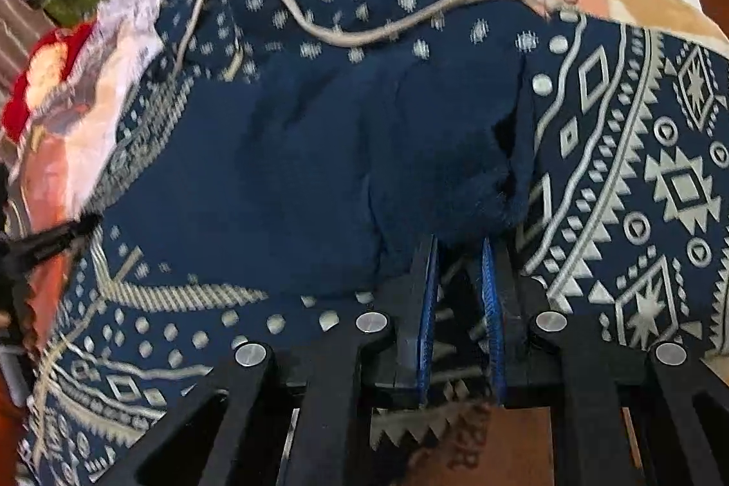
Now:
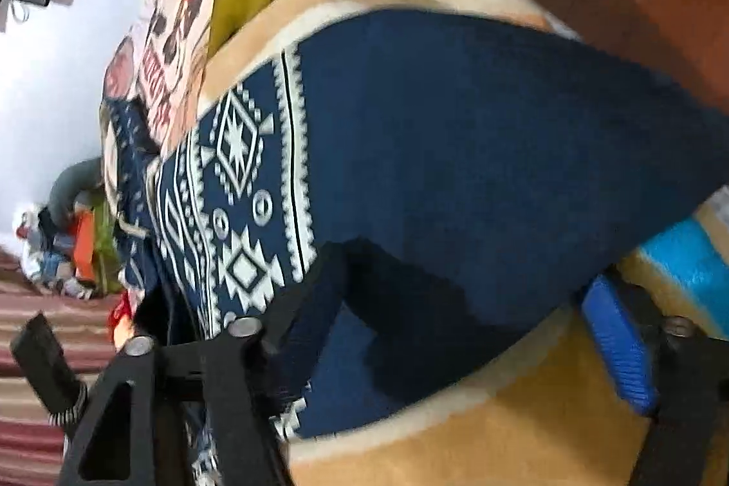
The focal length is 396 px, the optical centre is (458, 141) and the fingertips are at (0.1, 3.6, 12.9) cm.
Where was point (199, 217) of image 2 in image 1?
[639, 105]
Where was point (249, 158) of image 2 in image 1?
[704, 107]
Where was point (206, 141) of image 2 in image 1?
[672, 58]
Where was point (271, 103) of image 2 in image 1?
[725, 88]
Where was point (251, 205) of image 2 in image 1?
[710, 145]
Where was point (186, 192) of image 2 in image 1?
[636, 73]
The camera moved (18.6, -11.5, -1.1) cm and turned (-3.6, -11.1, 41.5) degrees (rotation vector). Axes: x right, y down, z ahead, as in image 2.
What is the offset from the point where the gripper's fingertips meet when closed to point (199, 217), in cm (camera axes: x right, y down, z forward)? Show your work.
In image 1: (639, 105)
Lens distortion: too large to triangulate
Estimated depth ~ 14.8 cm
Right of the camera ~ -11.7 cm
Down from the camera ~ 3.4 cm
Offset = (right, down, depth) - fingertips = (-11.7, 3.4, 14.8) - (0.1, 3.6, 12.9) = (-11.8, -0.2, 1.9) cm
Between the fingers? no
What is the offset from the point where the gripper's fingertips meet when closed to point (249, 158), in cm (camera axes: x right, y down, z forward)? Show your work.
In image 1: (704, 107)
Lens distortion: too large to triangulate
Estimated depth ~ 14.5 cm
Right of the camera ~ -8.5 cm
Down from the camera ~ 0.7 cm
Offset = (right, down, depth) - fingertips = (-8.5, 0.7, 14.5) - (0.1, 3.6, 12.9) = (-8.6, -2.9, 1.6) cm
Between the fingers? no
